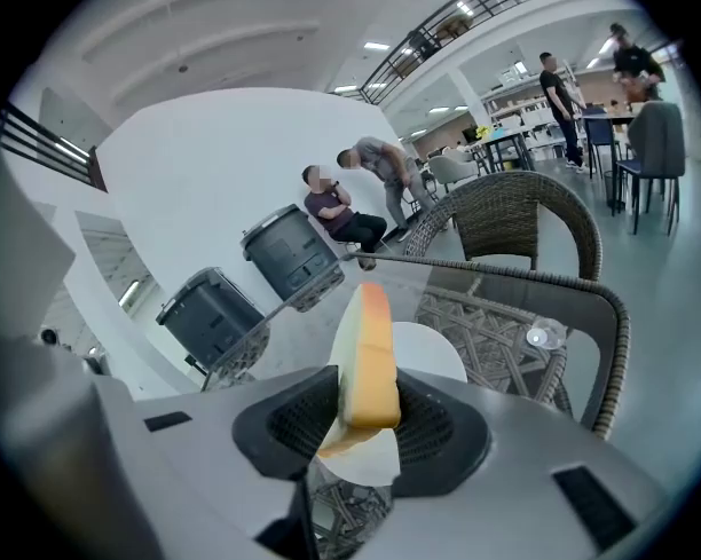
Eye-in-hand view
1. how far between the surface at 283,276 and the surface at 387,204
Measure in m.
Looks like 1.604 m.
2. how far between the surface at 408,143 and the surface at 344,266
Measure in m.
Looks like 8.347 m.
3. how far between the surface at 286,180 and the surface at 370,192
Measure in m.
Looks like 1.116 m.
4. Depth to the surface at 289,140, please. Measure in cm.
Around 169.3 cm.
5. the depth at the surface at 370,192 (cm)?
Depth: 225.7 cm.
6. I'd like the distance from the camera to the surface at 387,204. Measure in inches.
About 83.2 in from the camera.
